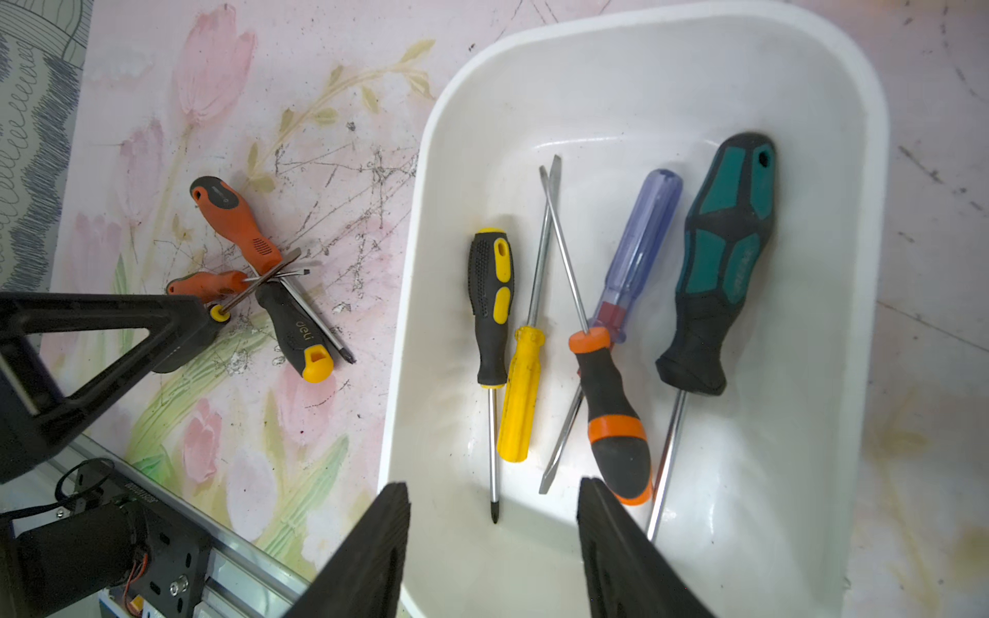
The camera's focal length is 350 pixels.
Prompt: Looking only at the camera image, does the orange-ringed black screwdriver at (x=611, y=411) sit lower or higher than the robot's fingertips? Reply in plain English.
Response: The orange-ringed black screwdriver at (x=611, y=411) is higher in the camera image.

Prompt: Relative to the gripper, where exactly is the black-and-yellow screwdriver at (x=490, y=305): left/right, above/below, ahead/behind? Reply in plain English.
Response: Move 0.1 centimetres left, 0.1 centimetres up and 10.9 centimetres forward.

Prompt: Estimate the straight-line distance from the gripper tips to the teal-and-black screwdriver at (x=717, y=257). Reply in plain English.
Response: Around 13.0 centimetres to the teal-and-black screwdriver at (x=717, y=257).

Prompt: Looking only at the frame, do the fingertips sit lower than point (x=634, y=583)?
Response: No.

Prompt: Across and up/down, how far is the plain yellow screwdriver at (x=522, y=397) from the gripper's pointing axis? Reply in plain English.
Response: To line the gripper up with the plain yellow screwdriver at (x=522, y=397) in its own frame, it should move 1.6 centimetres right and 4.0 centimetres down.

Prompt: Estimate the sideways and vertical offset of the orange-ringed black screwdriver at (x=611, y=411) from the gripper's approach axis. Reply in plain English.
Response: To line the gripper up with the orange-ringed black screwdriver at (x=611, y=411) in its own frame, it should move 5.6 centimetres right and 2.7 centimetres down.

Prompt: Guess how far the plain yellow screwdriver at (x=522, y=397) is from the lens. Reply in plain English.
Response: Its depth is about 18.8 centimetres.

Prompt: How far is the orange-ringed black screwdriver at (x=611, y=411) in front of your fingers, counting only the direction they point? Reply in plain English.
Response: Approximately 6.1 centimetres.

